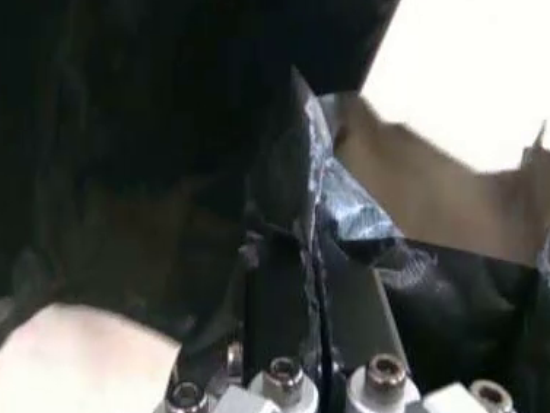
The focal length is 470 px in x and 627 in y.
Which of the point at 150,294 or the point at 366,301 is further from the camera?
the point at 150,294

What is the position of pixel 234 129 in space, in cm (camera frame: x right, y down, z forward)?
(-2.6, -3.6, 30.5)

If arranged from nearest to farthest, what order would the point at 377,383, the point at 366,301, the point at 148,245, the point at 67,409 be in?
the point at 377,383 < the point at 366,301 < the point at 148,245 < the point at 67,409

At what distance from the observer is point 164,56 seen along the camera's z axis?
278 millimetres

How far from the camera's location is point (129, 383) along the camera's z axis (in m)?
0.457

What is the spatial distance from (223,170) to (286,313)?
0.711ft

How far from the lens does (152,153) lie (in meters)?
0.303

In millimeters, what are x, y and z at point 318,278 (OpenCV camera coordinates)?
(11, 13, 116)

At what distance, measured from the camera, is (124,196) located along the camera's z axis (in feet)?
1.018

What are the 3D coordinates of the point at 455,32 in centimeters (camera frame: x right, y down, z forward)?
(21.1, -15.1, 57.3)

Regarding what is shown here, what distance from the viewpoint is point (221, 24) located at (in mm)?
276

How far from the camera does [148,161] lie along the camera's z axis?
304 mm

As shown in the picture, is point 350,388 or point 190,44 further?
point 190,44

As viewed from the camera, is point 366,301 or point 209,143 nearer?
point 366,301

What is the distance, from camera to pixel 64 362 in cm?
38.5

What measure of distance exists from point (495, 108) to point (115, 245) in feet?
2.118

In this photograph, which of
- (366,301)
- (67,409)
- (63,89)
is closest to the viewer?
(366,301)

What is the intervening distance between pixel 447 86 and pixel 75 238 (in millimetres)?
490

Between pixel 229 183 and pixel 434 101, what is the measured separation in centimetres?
38.7

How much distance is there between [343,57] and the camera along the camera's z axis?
31.0 centimetres

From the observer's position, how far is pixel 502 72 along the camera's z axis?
2.369ft

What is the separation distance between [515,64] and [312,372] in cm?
76.5

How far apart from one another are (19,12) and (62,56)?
0.033 metres
